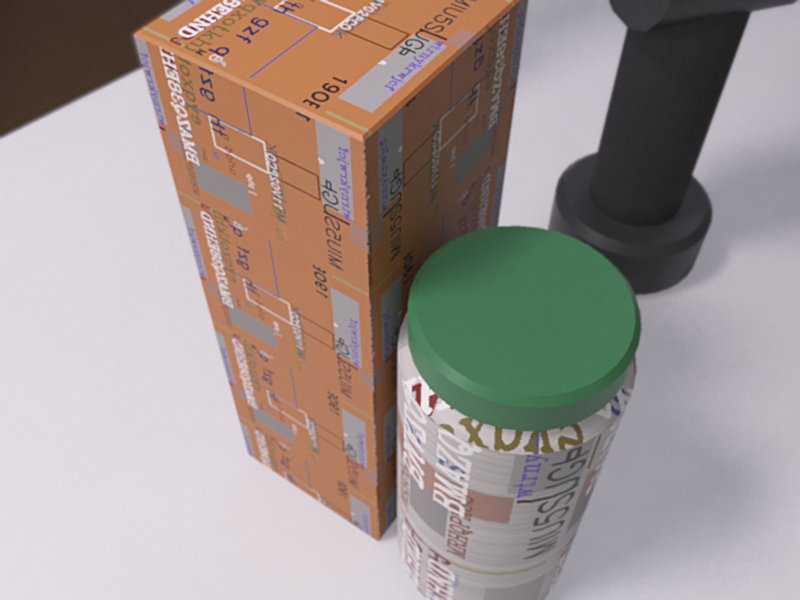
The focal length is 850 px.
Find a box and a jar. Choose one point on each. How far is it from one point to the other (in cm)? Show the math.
Box: at (329, 203), depth ≈ 19.9 cm
Jar: at (507, 408), depth ≈ 20.3 cm
Gap across the image ≈ 6.5 cm
Depth gap = 20.3 - 19.9 = 0.4 cm
Distance = √(gap across the image² + depth gap²) = √(6.5² + 0.4²) = 6.5 cm
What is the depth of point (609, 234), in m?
0.393
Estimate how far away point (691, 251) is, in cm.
39.7
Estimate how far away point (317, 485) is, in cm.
33.2
